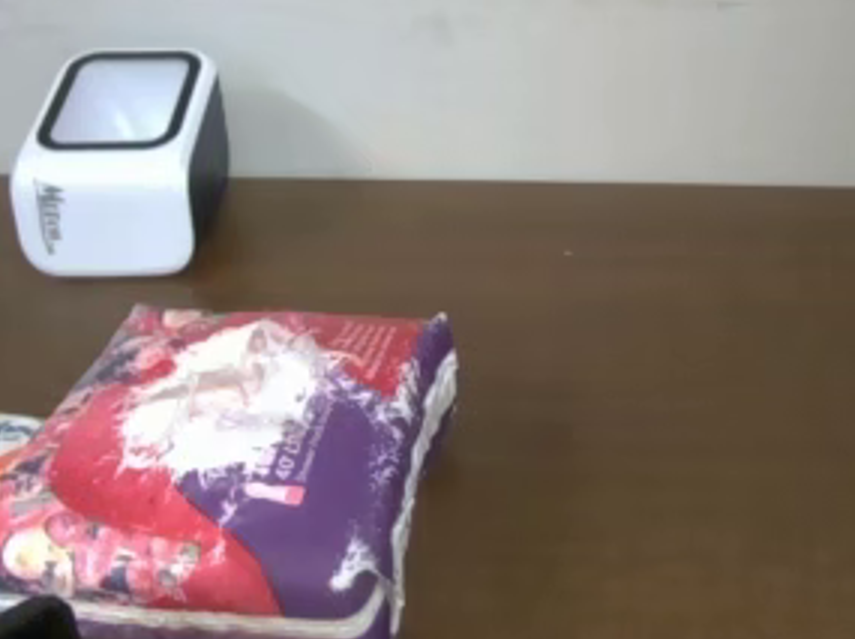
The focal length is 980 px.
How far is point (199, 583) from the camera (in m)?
0.269
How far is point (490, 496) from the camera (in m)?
0.366
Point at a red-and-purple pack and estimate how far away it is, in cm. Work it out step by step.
Pixel: (196, 508)
Opposite edges: (26, 456), (414, 491)
Size in pixels = sqrt((414 - 26)^2 + (491 - 456)^2) = 390 px
Real size ≈ 11.8 cm
Depth = focal length * real size / size in pixels = 980 * 11.8 / 390 = 29.7 cm
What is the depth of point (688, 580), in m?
0.330
